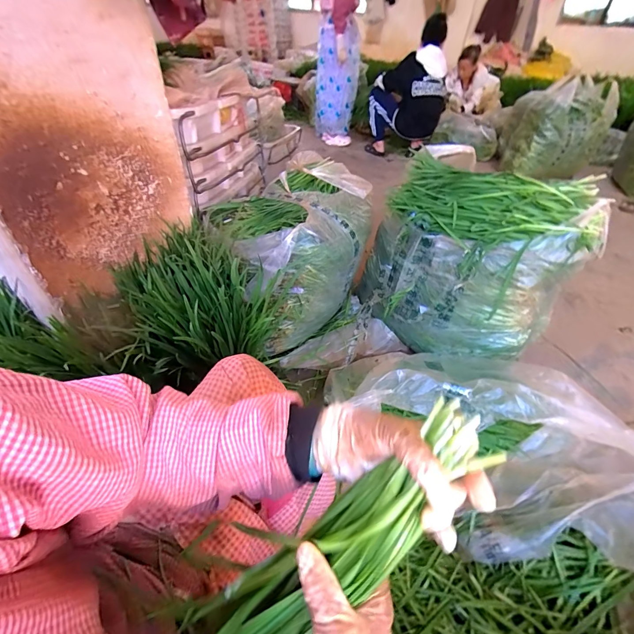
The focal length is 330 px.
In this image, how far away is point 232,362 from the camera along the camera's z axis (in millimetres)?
519

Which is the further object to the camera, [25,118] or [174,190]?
[174,190]

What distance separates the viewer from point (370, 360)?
3.114 feet

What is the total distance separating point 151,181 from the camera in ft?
2.137

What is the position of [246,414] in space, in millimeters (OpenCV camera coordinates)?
(-64, 89, 298)

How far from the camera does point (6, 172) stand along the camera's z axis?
428mm

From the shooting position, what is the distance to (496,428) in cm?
74.1

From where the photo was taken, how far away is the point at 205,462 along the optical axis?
28.8 centimetres

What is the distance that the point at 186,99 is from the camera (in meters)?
0.768

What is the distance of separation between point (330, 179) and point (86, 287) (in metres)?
0.659

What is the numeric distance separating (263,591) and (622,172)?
2547 mm

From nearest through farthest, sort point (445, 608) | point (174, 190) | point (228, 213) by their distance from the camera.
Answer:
point (445, 608) < point (174, 190) < point (228, 213)

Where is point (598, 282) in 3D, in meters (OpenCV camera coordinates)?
(1.133, -0.137, 1.312)

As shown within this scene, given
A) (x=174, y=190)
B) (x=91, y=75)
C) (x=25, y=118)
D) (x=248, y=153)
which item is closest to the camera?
(x=25, y=118)

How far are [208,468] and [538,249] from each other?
2.530ft

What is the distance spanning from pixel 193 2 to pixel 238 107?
386 millimetres

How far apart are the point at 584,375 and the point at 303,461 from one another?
1.109 metres

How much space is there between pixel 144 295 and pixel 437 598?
0.747m

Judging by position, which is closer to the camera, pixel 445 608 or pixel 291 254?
pixel 445 608

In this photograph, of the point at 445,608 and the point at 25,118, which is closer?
the point at 25,118

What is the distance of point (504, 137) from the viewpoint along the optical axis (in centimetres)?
215.0

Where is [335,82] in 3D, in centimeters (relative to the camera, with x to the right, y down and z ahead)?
(12.7, -158.8, 221.4)

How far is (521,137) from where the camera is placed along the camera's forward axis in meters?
1.936
